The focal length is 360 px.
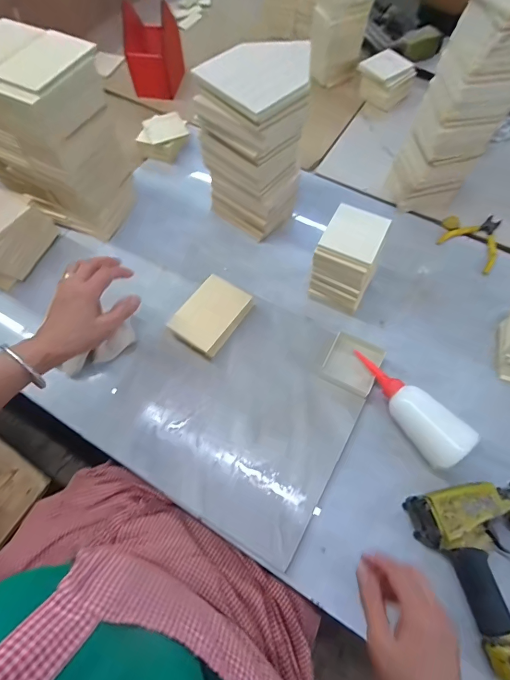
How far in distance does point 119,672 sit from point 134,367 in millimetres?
366

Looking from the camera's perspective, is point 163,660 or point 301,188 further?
point 301,188

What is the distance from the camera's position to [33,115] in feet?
1.401

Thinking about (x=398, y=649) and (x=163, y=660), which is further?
(x=398, y=649)

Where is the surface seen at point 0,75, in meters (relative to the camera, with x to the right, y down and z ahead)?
(-0.310, -0.322, 0.444)

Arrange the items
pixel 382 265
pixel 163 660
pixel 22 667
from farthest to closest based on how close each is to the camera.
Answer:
1. pixel 382 265
2. pixel 163 660
3. pixel 22 667

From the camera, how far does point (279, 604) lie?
42.8cm

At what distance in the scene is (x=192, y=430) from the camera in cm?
47.8

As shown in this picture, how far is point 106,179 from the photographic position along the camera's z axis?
0.576 metres

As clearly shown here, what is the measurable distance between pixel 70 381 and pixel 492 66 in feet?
2.264

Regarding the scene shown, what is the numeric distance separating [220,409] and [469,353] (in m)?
0.373

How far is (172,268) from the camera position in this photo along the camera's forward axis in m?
0.606

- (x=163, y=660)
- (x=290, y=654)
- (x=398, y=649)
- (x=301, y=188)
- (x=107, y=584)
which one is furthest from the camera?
(x=301, y=188)

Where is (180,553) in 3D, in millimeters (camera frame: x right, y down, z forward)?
(-84, 242, 412)

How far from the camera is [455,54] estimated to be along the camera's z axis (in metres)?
0.492

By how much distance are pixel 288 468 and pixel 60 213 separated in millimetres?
548

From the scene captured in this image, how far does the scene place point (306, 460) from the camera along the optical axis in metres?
0.462

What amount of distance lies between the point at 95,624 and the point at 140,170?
2.368 feet

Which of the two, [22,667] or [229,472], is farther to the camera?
[229,472]

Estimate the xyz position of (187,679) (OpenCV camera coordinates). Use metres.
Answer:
(-0.041, 0.205, 0.219)

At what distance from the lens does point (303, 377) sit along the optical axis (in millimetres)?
506

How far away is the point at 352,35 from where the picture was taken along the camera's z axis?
737 mm

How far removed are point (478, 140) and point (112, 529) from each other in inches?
28.98
